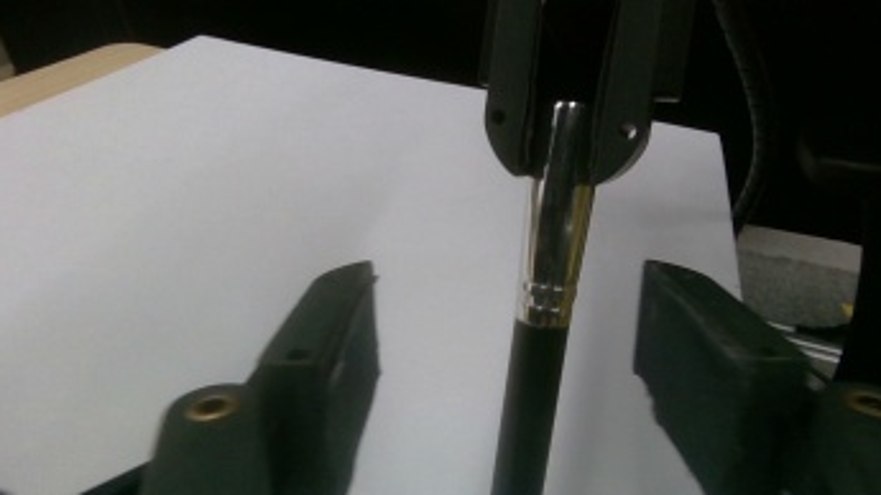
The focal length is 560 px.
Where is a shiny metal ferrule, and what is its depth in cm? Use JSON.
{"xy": [560, 192], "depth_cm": 11.1}
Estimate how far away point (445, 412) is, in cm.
22.6
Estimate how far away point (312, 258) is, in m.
0.29
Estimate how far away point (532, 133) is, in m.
0.11
